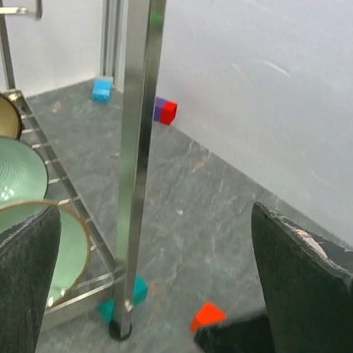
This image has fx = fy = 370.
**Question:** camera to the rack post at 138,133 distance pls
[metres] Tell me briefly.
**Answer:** About 0.203 meters from the camera.

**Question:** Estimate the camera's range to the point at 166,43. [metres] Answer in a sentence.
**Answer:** The camera is 0.672 meters from the point at 166,43.

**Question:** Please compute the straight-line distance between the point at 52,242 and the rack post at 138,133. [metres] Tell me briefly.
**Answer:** Around 0.088 meters, point to point.

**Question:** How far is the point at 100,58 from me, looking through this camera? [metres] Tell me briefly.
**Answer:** Close to 0.778 meters.

